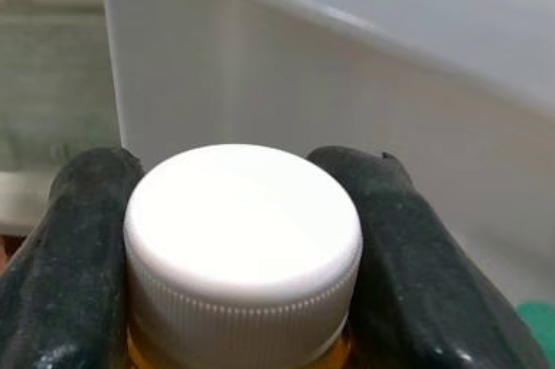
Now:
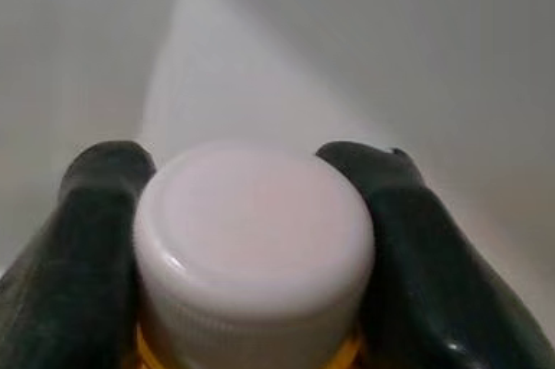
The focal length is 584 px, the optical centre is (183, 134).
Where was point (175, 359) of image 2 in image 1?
on the gripper
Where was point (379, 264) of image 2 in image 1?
on the gripper
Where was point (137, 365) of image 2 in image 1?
on the gripper
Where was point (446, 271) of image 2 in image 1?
on the gripper
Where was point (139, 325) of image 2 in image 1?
on the gripper
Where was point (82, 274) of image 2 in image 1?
on the gripper
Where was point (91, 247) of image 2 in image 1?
on the gripper
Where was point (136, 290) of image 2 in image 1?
on the gripper
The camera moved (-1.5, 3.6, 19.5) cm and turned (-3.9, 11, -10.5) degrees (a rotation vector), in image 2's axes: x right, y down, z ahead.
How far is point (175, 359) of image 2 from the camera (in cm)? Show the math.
Match in image 1: it moves with the camera, so can't triangulate
Depth ≈ 6.5 cm
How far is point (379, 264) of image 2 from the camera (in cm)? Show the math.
Match in image 1: it moves with the camera, so can't triangulate
Depth ≈ 6.5 cm
